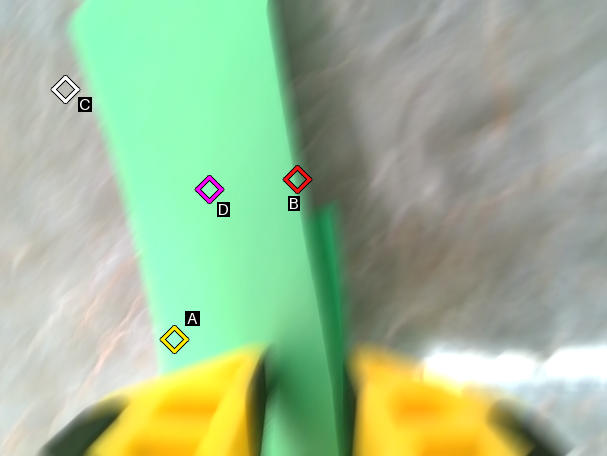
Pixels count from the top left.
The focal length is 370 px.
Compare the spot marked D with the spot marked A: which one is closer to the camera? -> The spot marked D.
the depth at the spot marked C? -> 15.1 cm.
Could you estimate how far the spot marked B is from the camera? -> 11.0 cm.
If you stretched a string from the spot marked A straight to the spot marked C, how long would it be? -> 11.1 cm.
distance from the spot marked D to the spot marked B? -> 3.4 cm.
